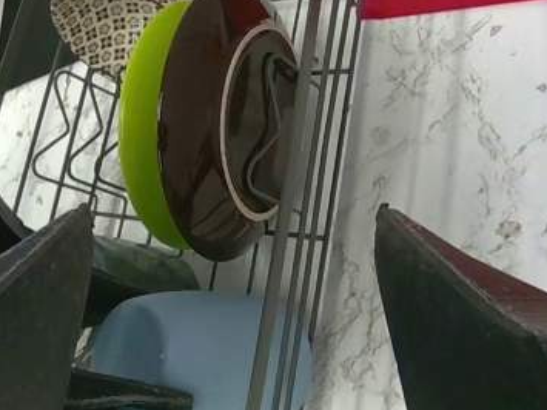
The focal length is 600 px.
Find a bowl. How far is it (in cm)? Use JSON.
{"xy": [145, 70], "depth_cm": 30.8}
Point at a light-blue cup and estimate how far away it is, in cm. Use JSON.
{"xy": [187, 339], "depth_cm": 27.6}
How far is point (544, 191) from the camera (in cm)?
32.1
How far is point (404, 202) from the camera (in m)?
0.362
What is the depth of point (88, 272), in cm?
14.5
